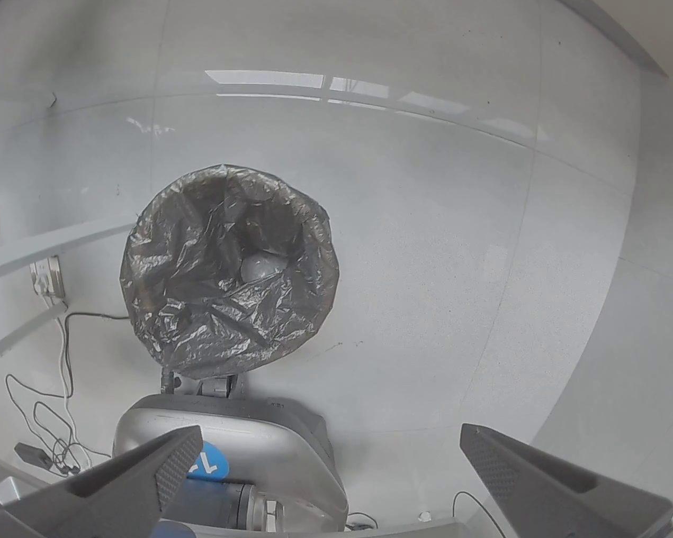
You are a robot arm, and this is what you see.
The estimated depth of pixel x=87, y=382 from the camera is 56.7 centimeters.
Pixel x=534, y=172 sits 54.1 centimeters from the camera.
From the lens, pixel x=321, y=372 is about 62.6 centimeters away.
